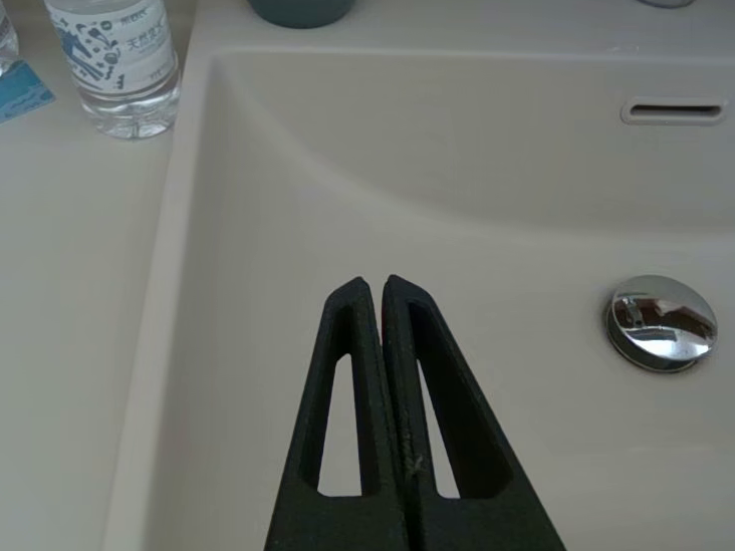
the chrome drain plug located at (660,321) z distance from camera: 42 centimeters
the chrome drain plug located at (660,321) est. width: 7 centimeters
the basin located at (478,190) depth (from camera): 45 centimeters
